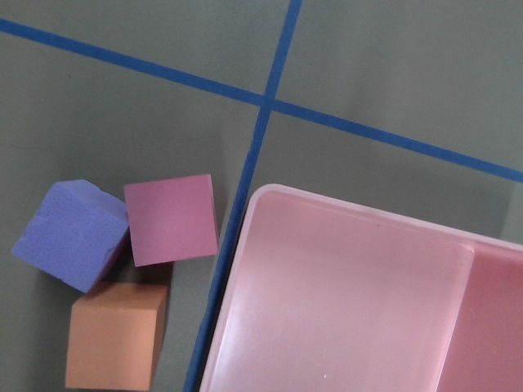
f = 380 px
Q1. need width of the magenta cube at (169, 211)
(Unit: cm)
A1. About 5.9 centimetres.

